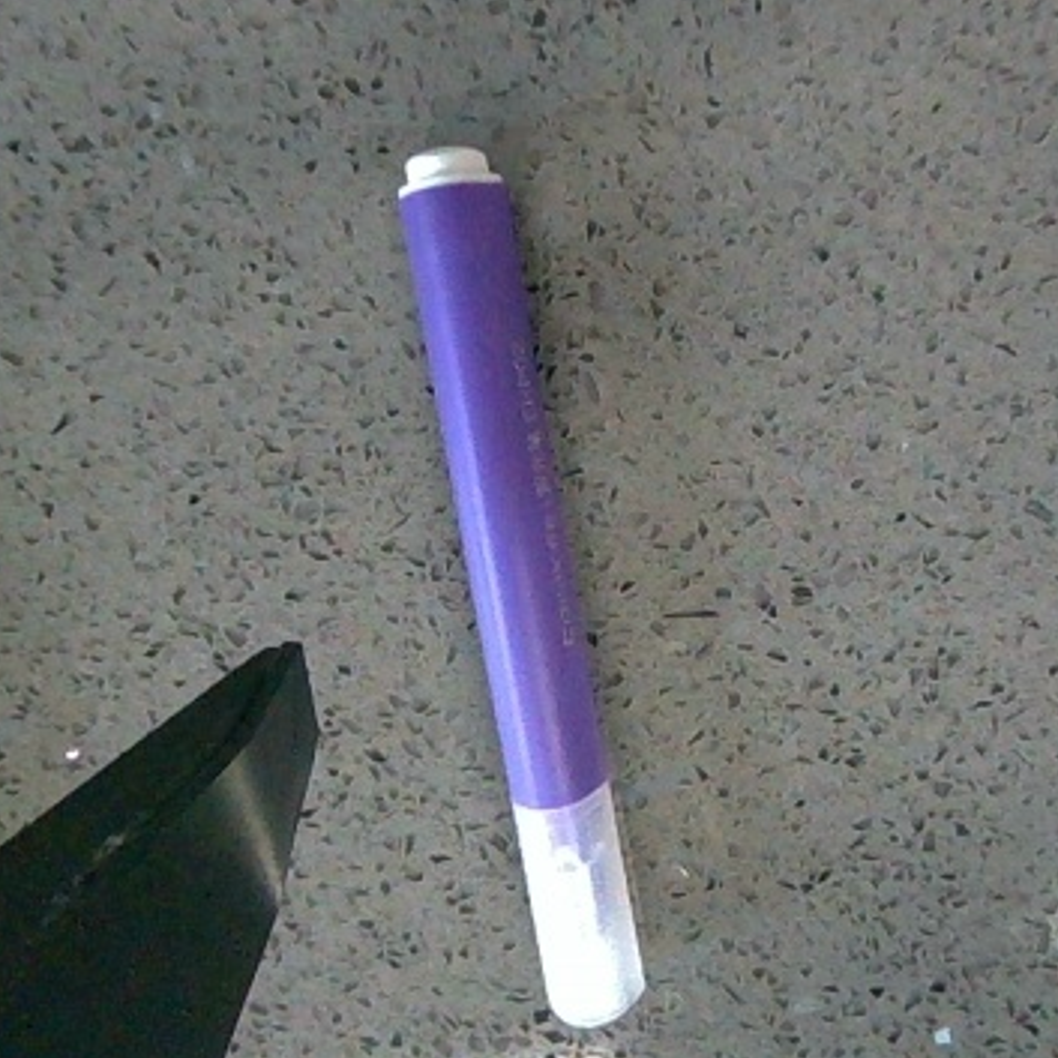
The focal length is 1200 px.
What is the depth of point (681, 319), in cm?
18.0
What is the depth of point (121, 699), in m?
0.185
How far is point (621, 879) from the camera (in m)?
0.181
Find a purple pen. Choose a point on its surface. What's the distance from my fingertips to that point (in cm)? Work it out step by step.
Where the fingertips would meet: at (780, 695), depth ≈ 10.2 cm
Purple pen: at (508, 546), depth ≈ 17.1 cm
Forward = object depth − fingertip depth = 17.1 − 10.2 = 6.9 cm
Right of the fingertips ≈ -3.3 cm
Down from the fingertips ≈ -0.7 cm
Total distance = √(forward² + right² + down²) = √(6.9² + (-3.3)² + (-0.7)²) = 7.7 cm
